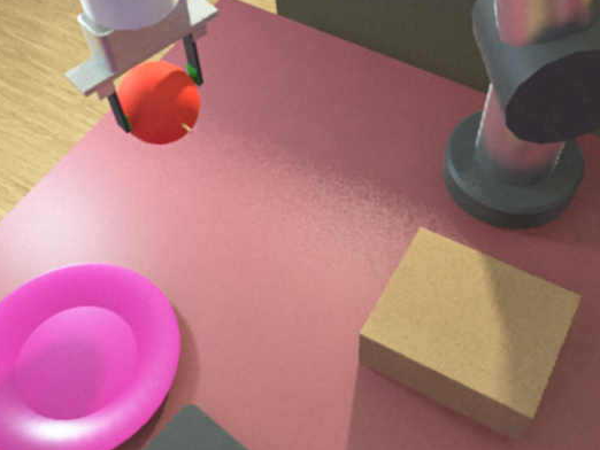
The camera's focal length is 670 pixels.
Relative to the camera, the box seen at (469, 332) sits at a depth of 518 mm.
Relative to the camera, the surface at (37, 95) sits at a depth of 1752 mm.
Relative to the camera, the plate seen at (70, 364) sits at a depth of 587 mm.
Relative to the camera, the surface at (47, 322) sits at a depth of 611 mm.
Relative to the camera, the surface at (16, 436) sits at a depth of 547 mm.
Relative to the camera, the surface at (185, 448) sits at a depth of 532 mm.
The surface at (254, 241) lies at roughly 648 mm from the camera.
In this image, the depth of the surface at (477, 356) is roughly 507 mm.
